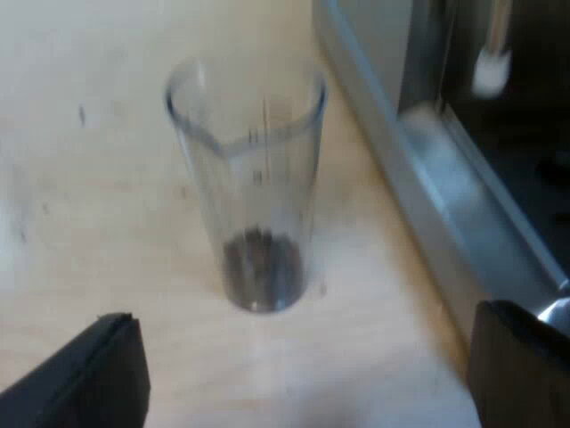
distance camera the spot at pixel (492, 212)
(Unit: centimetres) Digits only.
21.7
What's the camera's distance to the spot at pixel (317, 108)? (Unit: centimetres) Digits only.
16.8
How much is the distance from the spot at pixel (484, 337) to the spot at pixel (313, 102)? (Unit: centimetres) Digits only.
10.2
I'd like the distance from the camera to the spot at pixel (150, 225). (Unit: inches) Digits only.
11.3
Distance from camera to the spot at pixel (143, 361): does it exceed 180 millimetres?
No.
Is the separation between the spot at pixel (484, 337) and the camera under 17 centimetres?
Yes.
